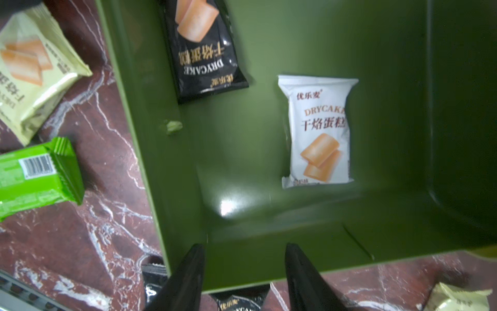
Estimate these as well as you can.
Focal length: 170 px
Since the white packet at (320, 158) won't move, the black packet at (204, 62) must go to the right in the image to meet it.
Horizontally in the image, the pale packet at (42, 66) is, relative to the white packet at (320, 158), to the left.
Toward the black packet at (204, 62), the white packet at (320, 158) must move in the image in this vertical direction: up.
Sliding the white packet at (320, 158) over to the pale packet at (42, 66) would move it in the image in this vertical direction: up.
